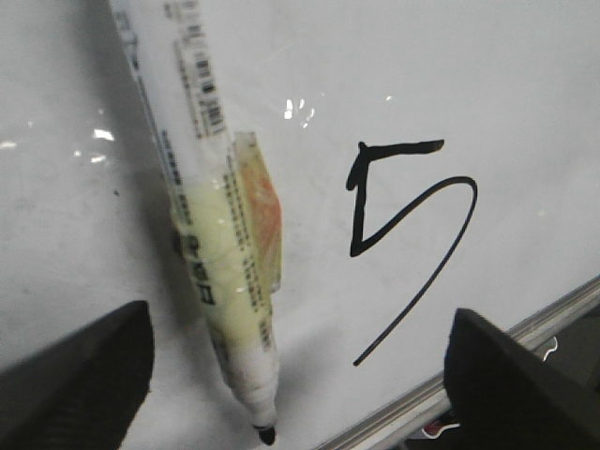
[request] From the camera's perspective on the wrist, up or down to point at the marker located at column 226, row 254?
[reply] Up.
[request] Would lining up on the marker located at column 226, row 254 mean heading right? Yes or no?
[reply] No.
